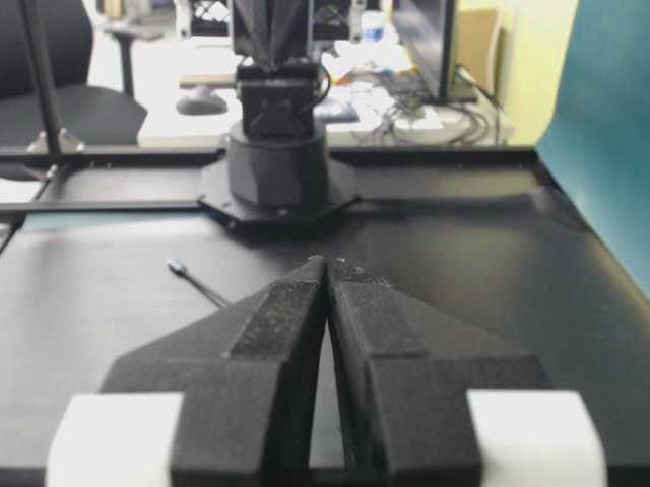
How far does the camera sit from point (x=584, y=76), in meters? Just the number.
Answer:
0.655
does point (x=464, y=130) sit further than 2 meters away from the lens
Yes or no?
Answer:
No.
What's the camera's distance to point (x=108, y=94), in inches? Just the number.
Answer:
64.6
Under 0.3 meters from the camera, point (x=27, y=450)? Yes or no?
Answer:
No.
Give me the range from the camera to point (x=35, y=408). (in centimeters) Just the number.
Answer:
45.0
